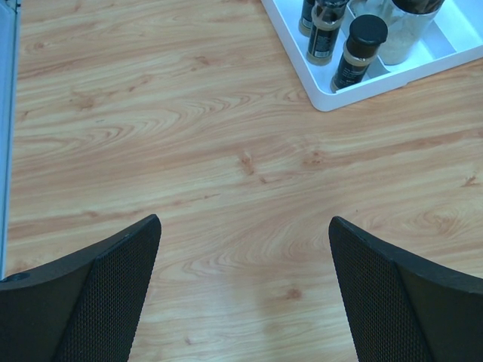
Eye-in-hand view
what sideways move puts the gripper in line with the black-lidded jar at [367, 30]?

About 13 cm right, I think.

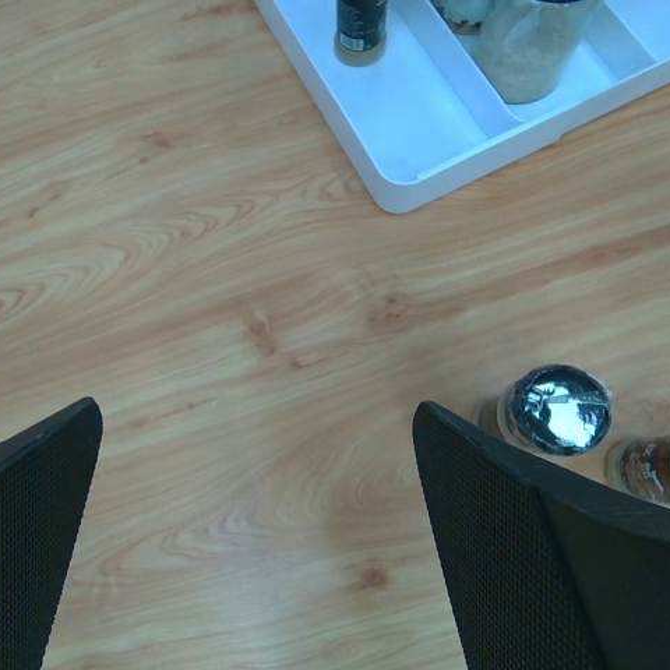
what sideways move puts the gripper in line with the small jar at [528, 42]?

About 17 cm right, I think.

